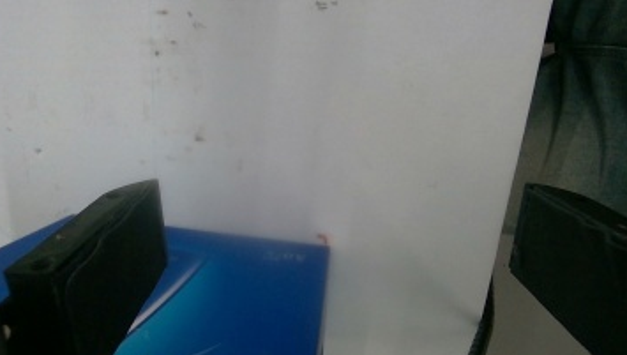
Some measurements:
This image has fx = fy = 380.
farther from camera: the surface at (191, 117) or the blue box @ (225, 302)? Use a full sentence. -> Of the surface at (191, 117) and the blue box @ (225, 302), the more remote from the camera is the surface at (191, 117).
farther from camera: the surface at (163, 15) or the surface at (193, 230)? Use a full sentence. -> Of the surface at (163, 15) and the surface at (193, 230), the more remote from the camera is the surface at (193, 230).
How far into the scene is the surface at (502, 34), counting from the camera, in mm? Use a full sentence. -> From the lens, the surface at (502, 34) is about 280 mm away.
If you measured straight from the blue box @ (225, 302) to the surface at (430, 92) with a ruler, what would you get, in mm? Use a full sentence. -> The surface at (430, 92) lies at a distance from the blue box @ (225, 302) of about 212 mm.
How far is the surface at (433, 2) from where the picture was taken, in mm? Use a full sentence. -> The z-distance from the camera to the surface at (433, 2) is 278 mm.
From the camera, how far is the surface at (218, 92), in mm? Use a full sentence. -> From the viewpoint of this photo, the surface at (218, 92) is 309 mm away.
